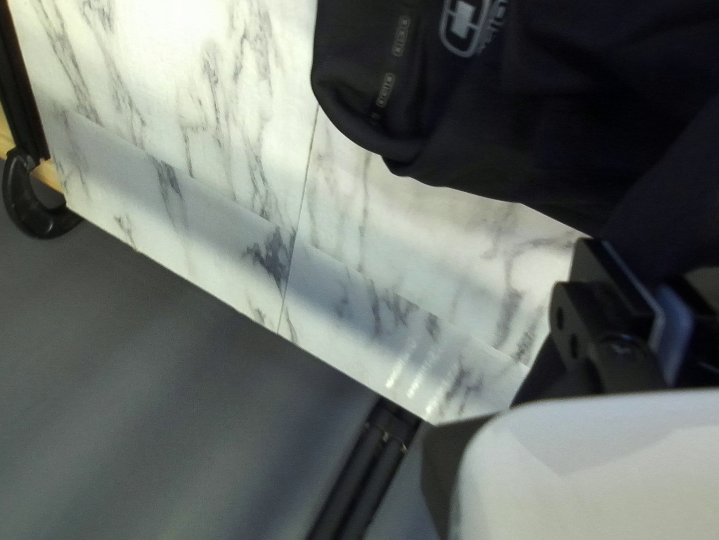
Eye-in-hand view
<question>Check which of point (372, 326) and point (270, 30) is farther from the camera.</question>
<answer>Point (372, 326), it's more distant.</answer>
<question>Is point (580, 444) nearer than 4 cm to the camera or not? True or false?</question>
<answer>False</answer>
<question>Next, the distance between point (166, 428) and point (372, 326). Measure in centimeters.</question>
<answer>I'd say 22.5 cm.</answer>
